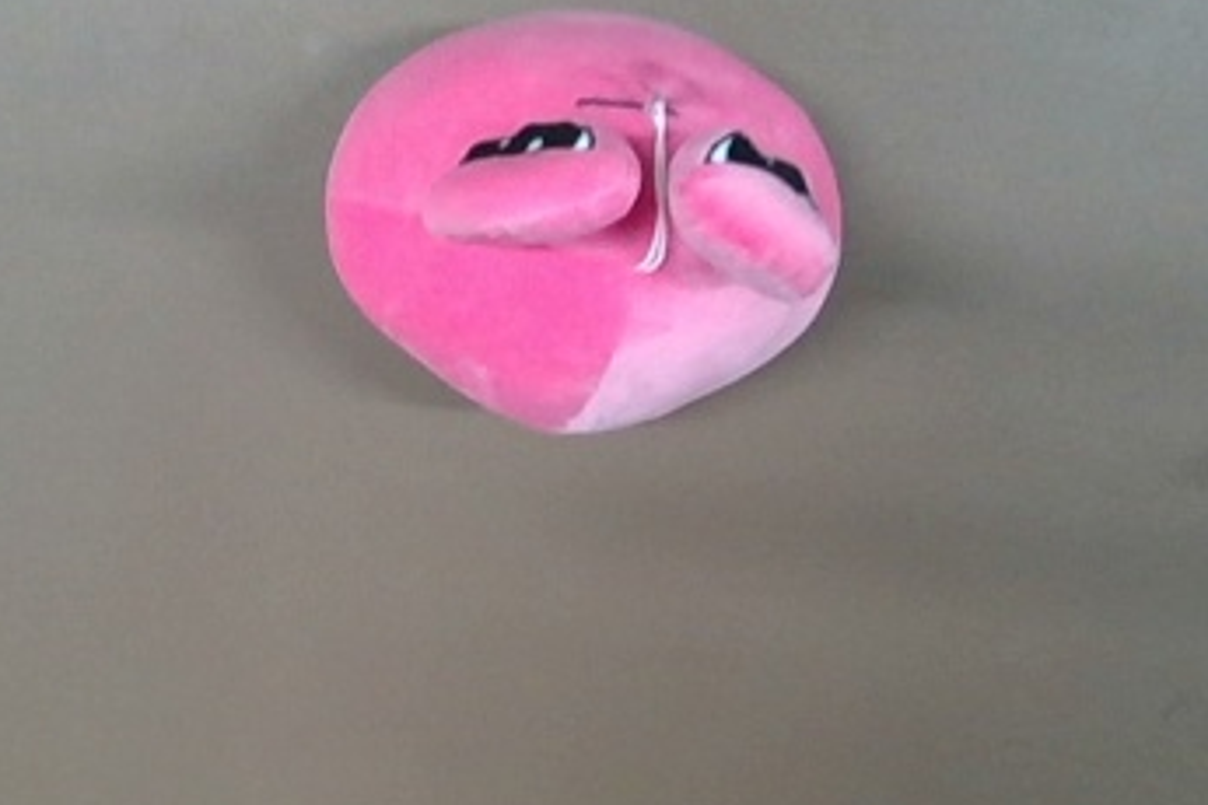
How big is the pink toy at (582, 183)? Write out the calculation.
Actual size: about 14.1 cm
Opposite edges: (582, 15), (582, 428)
Apparent size = 428 - 15 = 413 px
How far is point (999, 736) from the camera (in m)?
0.617
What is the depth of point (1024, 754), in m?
0.619
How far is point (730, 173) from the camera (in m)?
0.387
